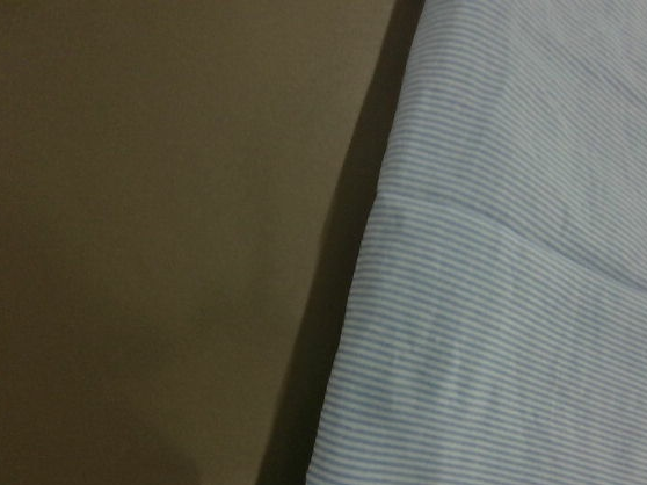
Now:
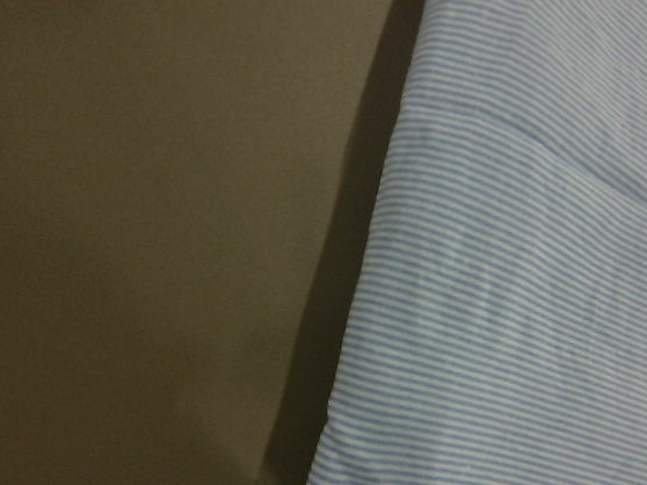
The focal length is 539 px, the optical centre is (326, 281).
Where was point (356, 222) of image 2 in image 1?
[337, 299]
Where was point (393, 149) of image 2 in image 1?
[370, 232]
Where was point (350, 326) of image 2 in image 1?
[328, 403]
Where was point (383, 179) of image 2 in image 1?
[360, 259]
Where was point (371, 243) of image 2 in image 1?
[348, 322]
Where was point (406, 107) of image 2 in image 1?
[382, 194]
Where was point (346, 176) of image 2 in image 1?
[328, 257]
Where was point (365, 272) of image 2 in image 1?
[342, 351]
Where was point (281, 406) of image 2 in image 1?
[266, 475]
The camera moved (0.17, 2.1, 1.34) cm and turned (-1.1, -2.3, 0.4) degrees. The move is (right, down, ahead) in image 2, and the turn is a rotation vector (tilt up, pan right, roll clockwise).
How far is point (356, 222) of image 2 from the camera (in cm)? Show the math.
Match in image 1: (337, 299)
Lens distortion: small
Corrected for the turn = (337, 299) rotated by (1.1, 2.3, -0.4) degrees = (359, 289)
Parallax in y = 289 - 222 = 67 px
Pixels from centre = 289 - 281 = 8 px
Depth = (focal length * move down - pixels from centre * move ahead) / parallax = (539 * 2.1 - 8 * 1.34) / 67 = (1131.9 - 10.72) / 67 = 1121.18 / 67 = 16.7 cm
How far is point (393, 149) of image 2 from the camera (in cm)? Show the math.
Match in image 1: (370, 232)
Lens distortion: small
Corrected for the turn = (370, 232) rotated by (1.1, 2.3, -0.4) degrees = (392, 221)
Parallax in y = 221 - 149 = 72 px
Pixels from centre = 221 - 281 = -60 px
Depth = (focal length * move down - pixels from centre * move ahead) / parallax = (539 * 2.1 - (-60) * 1.34) / 72 = (1131.9 - (-80.4)) / 72 = 1212.3 / 72 = 16.8 cm
